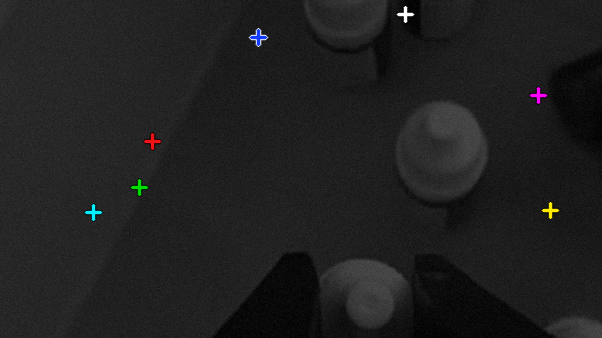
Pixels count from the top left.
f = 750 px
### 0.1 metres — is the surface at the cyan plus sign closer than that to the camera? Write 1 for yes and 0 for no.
0

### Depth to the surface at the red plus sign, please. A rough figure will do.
Around 0.19 metres

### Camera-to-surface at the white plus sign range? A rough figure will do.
Around 0.18 metres

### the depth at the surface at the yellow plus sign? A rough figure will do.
Around 0.17 metres

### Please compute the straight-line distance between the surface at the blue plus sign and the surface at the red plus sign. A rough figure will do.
Around 0.04 metres

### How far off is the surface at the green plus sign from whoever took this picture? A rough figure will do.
Around 0.19 metres

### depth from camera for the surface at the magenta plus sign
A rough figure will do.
Around 0.18 metres

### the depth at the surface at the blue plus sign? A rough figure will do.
Around 0.20 metres

